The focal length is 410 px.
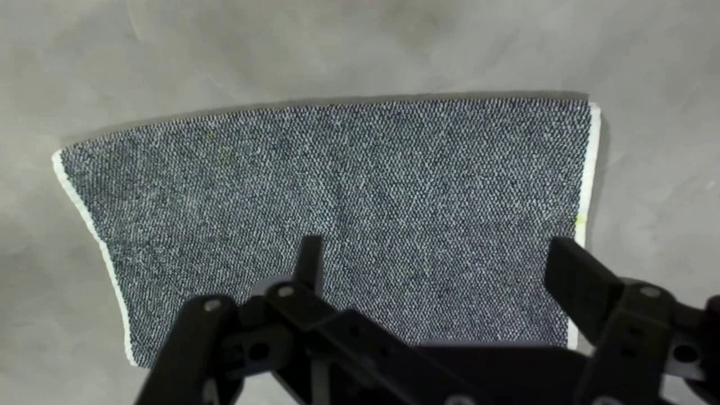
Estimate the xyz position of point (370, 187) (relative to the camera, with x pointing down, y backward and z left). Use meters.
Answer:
(-0.015, -0.340, -0.009)

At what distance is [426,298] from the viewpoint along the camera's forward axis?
0.372 metres

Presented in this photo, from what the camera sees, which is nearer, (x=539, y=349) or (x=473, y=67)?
(x=539, y=349)

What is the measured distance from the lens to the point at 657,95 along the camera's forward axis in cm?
31.9

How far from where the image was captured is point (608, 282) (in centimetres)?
12.5

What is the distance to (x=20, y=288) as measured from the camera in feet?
1.328

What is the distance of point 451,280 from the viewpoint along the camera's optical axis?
365 millimetres

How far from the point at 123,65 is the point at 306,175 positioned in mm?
168

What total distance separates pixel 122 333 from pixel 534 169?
42.1 cm

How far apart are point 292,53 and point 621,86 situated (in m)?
0.255

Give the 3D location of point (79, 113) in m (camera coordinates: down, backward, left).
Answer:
(-0.075, -0.342, 0.232)

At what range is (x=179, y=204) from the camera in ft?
1.172

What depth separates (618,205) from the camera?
353mm

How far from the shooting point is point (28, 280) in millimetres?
401

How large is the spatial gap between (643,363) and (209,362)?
88mm

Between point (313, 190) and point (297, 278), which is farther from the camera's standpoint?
point (313, 190)

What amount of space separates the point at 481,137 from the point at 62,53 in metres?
0.336

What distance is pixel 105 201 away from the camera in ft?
1.169

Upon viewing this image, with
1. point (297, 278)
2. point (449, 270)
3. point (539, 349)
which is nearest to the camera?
point (539, 349)

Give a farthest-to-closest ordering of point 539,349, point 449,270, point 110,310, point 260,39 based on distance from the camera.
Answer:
point 110,310 > point 449,270 > point 260,39 > point 539,349

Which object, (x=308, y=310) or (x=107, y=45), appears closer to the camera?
(x=308, y=310)

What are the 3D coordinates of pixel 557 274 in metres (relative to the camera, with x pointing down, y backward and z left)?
(0.026, -0.155, -0.074)

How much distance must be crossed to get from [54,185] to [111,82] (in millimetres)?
112
